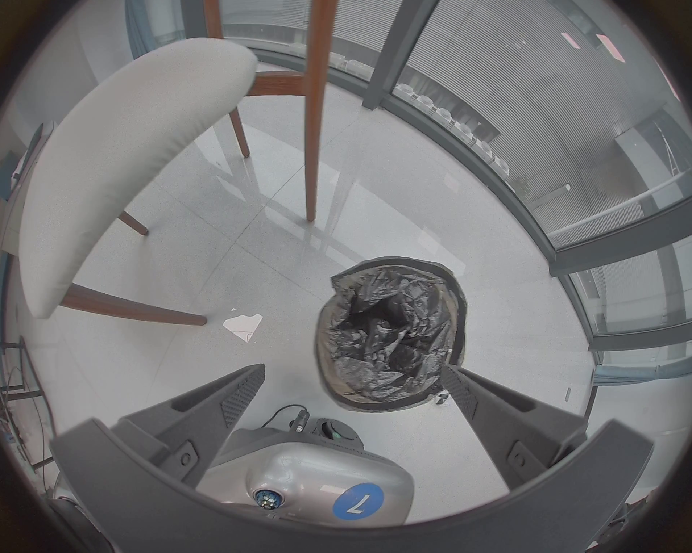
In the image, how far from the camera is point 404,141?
28.11 inches

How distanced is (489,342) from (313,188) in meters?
0.83

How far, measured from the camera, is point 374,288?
301mm

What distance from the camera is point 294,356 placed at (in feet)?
1.56

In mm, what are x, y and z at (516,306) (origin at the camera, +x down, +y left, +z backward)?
(142, -811, -699)

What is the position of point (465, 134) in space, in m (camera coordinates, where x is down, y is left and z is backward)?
(-0.713, -0.603, -0.704)

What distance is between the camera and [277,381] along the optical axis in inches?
17.82

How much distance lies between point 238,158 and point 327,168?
323 millimetres

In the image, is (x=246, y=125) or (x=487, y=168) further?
(x=487, y=168)

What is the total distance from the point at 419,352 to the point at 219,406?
31.6 centimetres

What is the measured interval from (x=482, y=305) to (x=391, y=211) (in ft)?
1.69

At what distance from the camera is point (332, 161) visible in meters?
0.61

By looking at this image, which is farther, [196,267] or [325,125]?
[325,125]

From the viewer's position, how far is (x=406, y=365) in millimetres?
301

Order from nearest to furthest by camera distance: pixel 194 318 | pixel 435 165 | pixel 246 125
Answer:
pixel 194 318 < pixel 246 125 < pixel 435 165

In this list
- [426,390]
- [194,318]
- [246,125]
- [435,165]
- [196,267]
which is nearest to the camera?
[426,390]

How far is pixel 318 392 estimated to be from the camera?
18.49 inches

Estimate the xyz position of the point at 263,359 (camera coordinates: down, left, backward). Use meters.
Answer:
(0.221, 0.221, -0.457)

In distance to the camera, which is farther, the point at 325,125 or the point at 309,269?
the point at 325,125

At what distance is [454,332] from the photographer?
1.009 feet

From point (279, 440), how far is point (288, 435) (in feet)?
0.06

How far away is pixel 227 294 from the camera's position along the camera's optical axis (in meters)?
0.47

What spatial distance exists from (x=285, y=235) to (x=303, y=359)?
0.35 m
